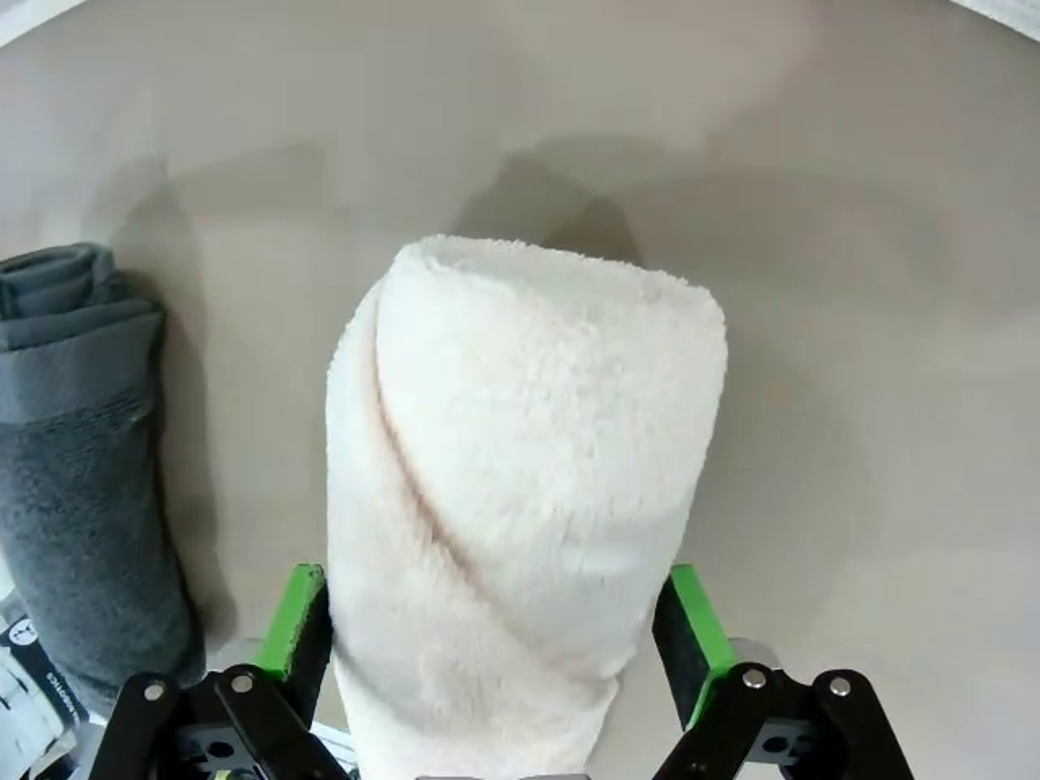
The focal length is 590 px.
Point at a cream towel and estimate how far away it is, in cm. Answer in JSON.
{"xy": [520, 472], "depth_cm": 8.7}
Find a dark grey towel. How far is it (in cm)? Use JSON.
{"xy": [82, 472], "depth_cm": 14.8}
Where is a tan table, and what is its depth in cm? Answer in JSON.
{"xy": [845, 244], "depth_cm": 12.2}
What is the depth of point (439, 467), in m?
0.09
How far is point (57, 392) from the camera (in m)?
0.14
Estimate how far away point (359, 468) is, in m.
0.09
